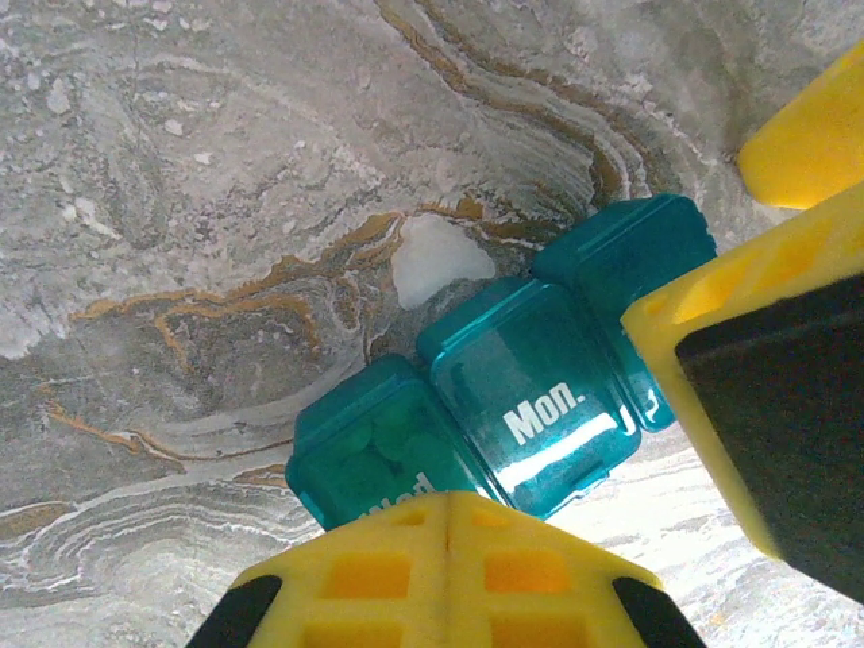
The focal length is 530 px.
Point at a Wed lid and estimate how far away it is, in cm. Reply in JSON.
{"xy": [362, 446], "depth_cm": 8.8}
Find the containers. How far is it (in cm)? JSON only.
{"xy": [533, 398], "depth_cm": 9.3}
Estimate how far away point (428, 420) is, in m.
0.089
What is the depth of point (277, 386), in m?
0.107
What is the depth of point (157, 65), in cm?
9.2
